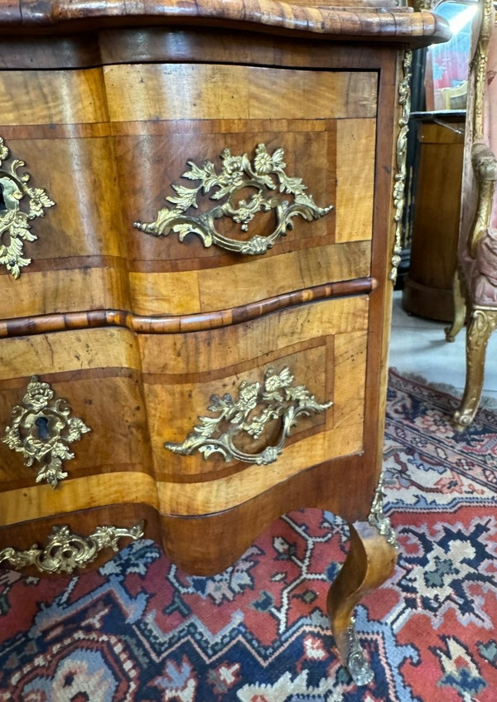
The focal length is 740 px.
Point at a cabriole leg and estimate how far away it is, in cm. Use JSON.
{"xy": [359, 584], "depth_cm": 92.6}
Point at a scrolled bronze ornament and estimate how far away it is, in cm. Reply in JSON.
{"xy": [401, 162], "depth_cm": 75.6}
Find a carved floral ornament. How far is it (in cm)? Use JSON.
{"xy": [235, 207], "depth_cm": 68.8}
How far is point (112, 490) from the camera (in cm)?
81.1
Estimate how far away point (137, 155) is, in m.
0.65
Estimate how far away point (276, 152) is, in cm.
68.6
